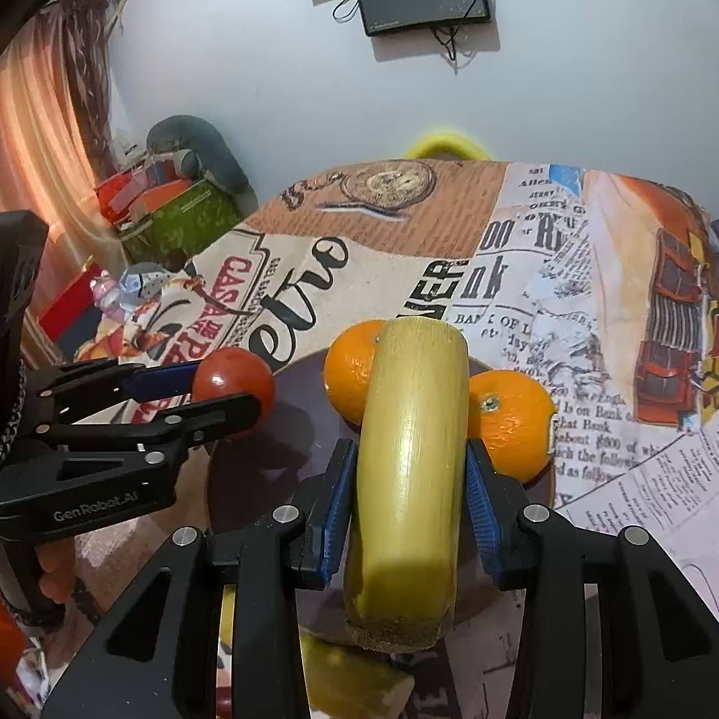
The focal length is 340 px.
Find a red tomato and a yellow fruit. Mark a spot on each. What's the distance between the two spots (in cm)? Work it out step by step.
Red tomato: at (230, 370), depth ≈ 15.2 cm
Yellow fruit: at (399, 588), depth ≈ 8.1 cm
Gap in the image plane ≈ 10.3 cm
Depth gap = 15.2 - 8.1 = 7.1 cm
Distance = √(gap in the image plane² + depth gap²) = √(10.3² + 7.1²) = 12.5 cm
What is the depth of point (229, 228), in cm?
134.9
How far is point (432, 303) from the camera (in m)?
0.289
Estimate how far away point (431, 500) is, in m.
0.093
